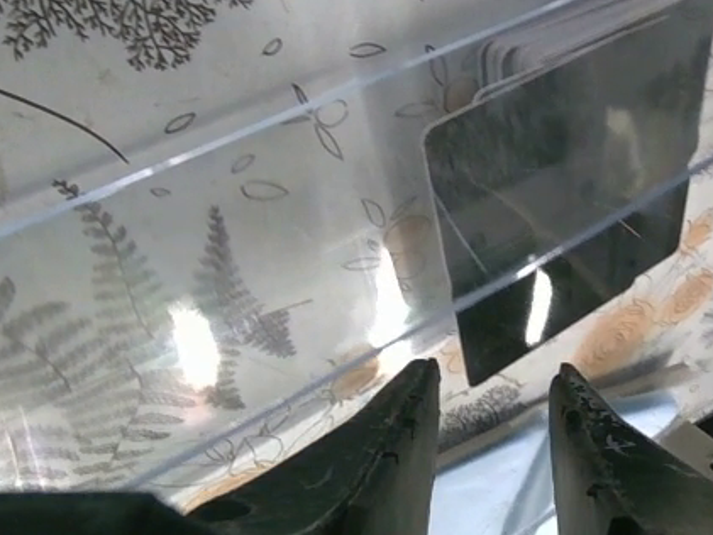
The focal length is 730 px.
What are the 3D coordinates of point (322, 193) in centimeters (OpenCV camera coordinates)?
(-0.7, -1.6, 16.3)

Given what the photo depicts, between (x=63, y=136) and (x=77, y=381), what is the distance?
55 millimetres

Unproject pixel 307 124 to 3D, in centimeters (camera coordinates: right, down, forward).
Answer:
(-0.9, -2.8, 15.0)

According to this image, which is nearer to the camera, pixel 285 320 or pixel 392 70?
pixel 392 70

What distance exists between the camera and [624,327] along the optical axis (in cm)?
26.5

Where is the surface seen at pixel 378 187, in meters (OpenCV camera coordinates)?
(0.006, -0.018, 0.168)

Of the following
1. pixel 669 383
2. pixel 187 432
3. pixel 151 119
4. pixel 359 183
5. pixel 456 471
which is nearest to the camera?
pixel 151 119

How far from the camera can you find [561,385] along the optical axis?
124 millimetres

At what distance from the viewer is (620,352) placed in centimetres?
27.6

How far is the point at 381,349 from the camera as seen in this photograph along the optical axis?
203mm

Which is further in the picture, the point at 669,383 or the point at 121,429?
the point at 669,383

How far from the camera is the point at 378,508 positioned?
0.251 ft

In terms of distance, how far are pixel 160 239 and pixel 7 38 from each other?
0.045m

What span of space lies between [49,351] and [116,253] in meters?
0.025

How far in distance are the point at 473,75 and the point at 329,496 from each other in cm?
10.9

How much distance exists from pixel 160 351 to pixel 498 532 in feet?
0.601

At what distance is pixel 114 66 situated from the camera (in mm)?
128

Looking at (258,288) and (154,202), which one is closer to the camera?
(154,202)

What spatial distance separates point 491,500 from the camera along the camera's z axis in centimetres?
26.9

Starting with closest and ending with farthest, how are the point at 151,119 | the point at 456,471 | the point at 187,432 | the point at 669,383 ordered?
the point at 151,119
the point at 187,432
the point at 456,471
the point at 669,383

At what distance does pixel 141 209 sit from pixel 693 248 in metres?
0.198

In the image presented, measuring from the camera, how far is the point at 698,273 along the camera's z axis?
270 mm

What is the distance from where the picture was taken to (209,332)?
171 mm
